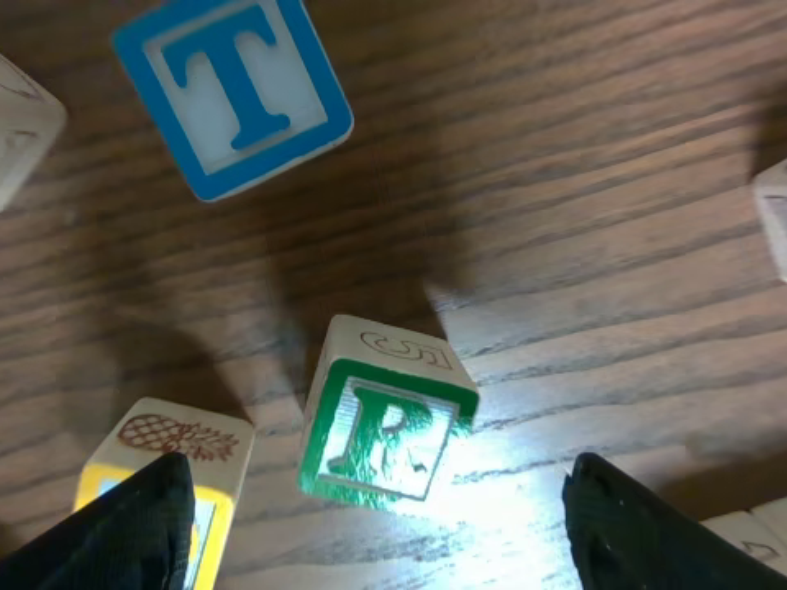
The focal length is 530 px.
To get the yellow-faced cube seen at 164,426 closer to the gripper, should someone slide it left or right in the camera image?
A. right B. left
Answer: A
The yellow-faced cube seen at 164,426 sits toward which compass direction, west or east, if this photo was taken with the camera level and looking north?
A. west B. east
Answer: A
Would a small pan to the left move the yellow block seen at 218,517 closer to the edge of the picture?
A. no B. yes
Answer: A
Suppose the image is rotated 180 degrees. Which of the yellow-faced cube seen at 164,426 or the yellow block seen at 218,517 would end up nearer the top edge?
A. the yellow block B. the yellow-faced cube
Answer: A
